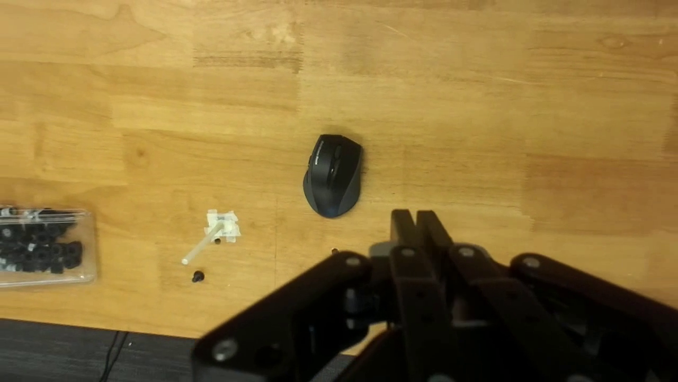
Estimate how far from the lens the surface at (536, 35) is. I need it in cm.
I'd say 43.1cm.
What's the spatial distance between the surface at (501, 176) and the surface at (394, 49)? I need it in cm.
Just about 19.8cm.
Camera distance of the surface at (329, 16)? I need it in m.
0.448m, roughly.
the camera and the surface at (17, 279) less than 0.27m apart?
No
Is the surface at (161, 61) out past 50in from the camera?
No
